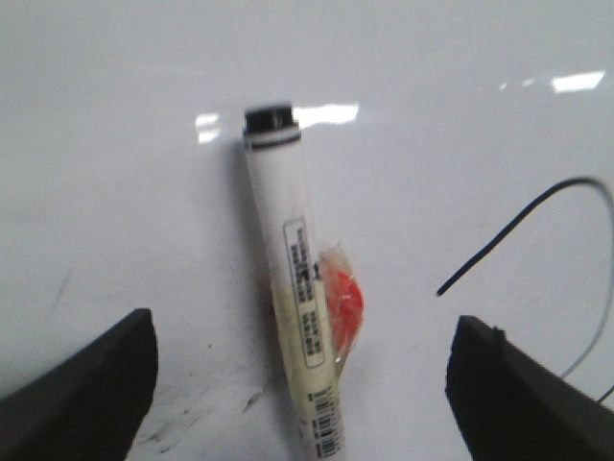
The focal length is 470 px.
camera to pixel <344, 332> distance pls
6.2 in.
Looking at this photo, would you say pixel <229, 230> is nearer to the camera than pixel <503, 224>? Yes or no?
Yes.
Distance from camera to pixel <380, 261> minus distance to pixel <200, 141>: what is it?
1.1 in.
From the camera, how far is pixel <246, 182>?
5.4 in.
Pixel <354, 403> closer than 5 in to the lens? Yes or no?
No.
